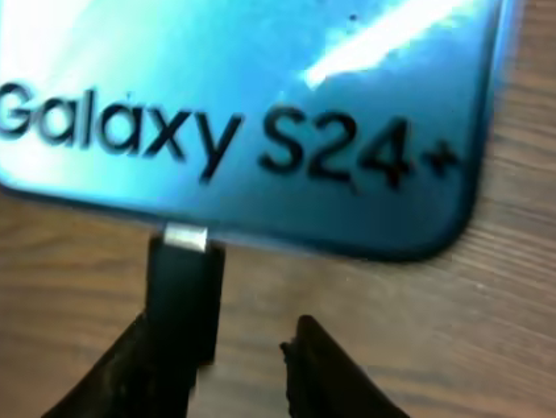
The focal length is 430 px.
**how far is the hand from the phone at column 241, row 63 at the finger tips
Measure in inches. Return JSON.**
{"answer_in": 2.5}

